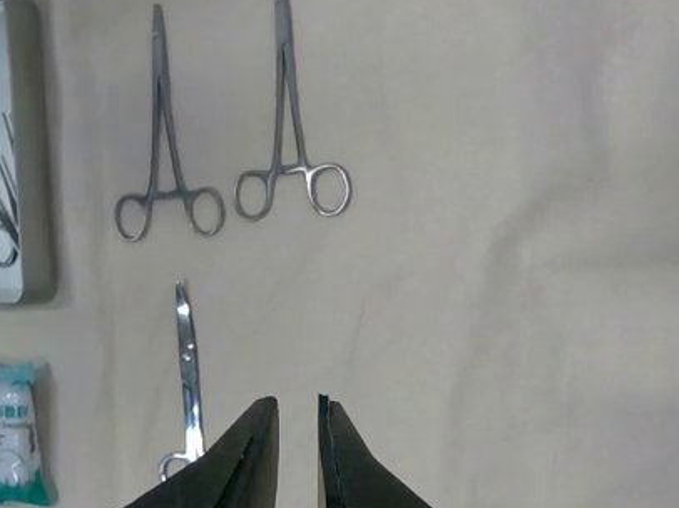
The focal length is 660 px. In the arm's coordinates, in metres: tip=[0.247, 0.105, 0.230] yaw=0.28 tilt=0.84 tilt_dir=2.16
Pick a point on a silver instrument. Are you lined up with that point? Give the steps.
Silver instrument: pixel (285, 40)
Where the gripper would land if lowered straight down: (446, 333)
Offset right in the image ≈ -0.092 m
Offset up in the image ≈ 0.163 m
Image right, in the arm's axes = (cos(yaw), sin(yaw)) = (cos(0.28), sin(0.28)) = (0.961, 0.276)
Image up, in the arm's axes = (-sin(yaw), cos(yaw)) = (-0.276, 0.961)
Move = offset right × image right + offset up × image up = -0.092 × (0.961, 0.276) + 0.163 × (-0.276, 0.961) = (-0.133, 0.131) m
Goal = tip + move = (0.247, 0.105) + (-0.133, 0.131) = (0.114, 0.236) m
Distance to move = √((-0.133)² + 0.131²) = 0.187 m
Lined up (within 0.02 m)? 0.187 ≥ 0.02, so no
